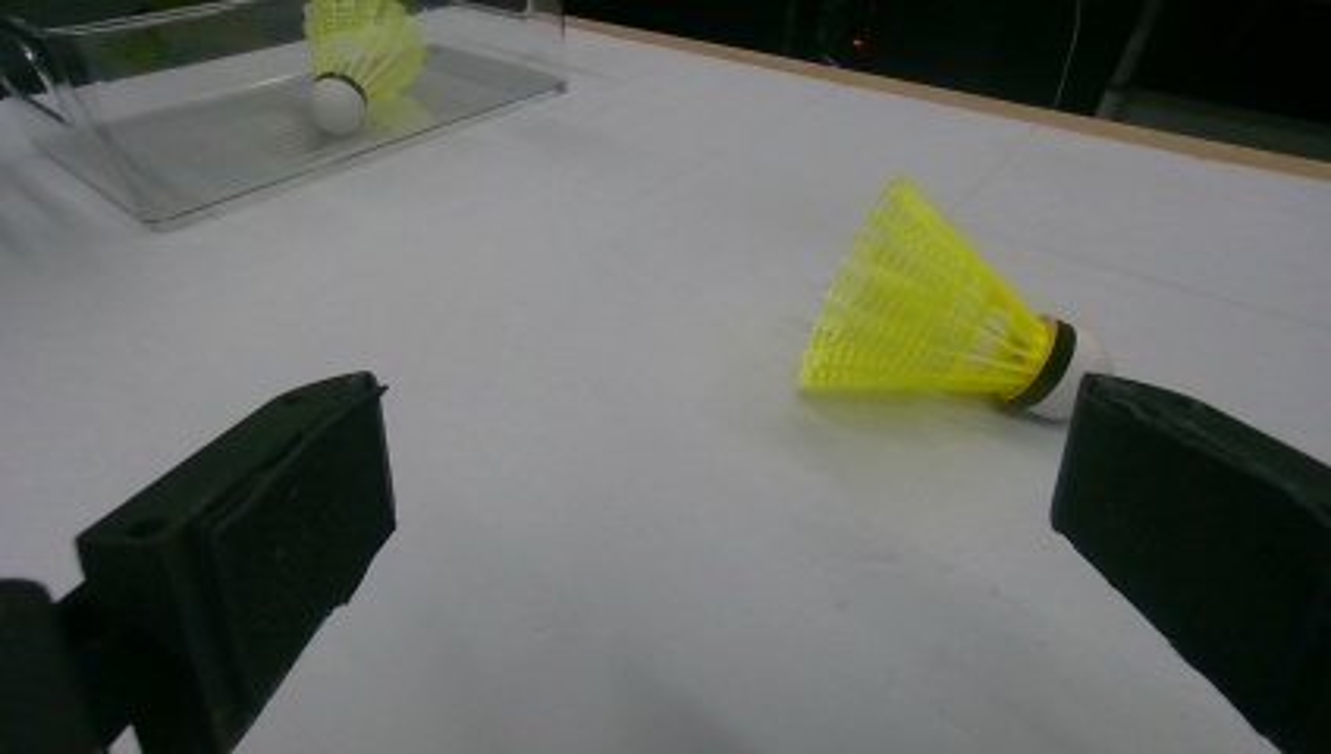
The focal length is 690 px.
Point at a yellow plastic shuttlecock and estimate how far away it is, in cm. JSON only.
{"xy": [362, 36], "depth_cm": 32.3}
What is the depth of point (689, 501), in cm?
17.3
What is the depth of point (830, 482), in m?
0.178
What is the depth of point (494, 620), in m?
0.147
